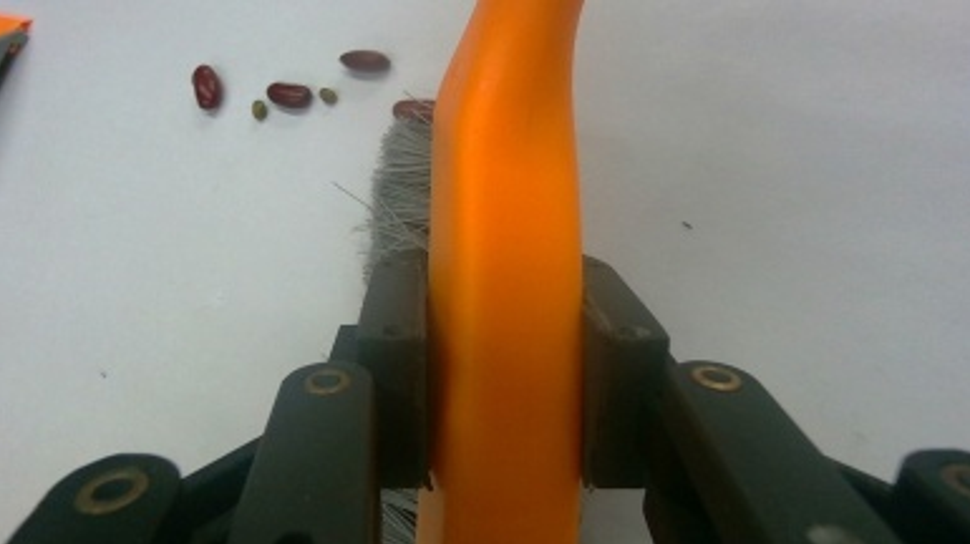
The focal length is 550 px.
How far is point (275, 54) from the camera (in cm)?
17.3
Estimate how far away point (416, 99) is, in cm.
15.3
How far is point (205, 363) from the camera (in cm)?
15.7
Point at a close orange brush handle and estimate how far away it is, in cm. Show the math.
Location: (497, 510)
Edge pixels: (432, 298), (581, 304)
Span in pixels = sqrt((581 - 432)**2 + (304 - 298)**2) = 149 px
Actual span ~ 2.2 cm
Distance from the camera = focal length * actual span / span in pixels = 550 * 2.2 / 149 = 8.1 cm
